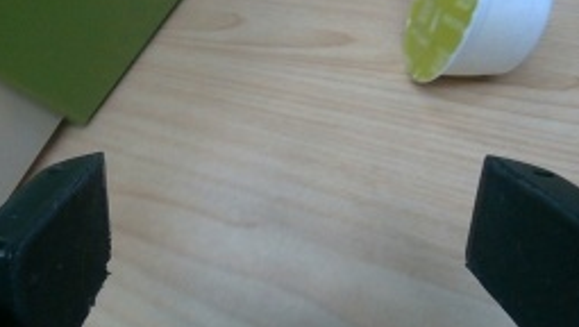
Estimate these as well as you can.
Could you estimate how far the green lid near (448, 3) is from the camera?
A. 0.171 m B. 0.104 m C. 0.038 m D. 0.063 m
A
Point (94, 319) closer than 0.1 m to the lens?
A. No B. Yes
A
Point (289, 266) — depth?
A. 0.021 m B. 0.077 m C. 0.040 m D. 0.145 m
D
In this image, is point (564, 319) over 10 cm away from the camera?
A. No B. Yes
A
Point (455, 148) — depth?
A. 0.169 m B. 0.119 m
A
